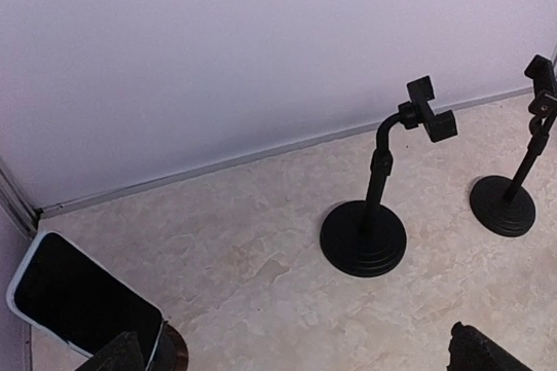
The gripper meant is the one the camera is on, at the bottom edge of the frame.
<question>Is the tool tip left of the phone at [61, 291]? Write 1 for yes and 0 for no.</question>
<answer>0</answer>
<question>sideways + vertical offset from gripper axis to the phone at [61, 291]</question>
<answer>18 centimetres left, then 10 centimetres down.</answer>
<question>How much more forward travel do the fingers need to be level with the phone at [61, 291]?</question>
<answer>11 centimetres forward.</answer>
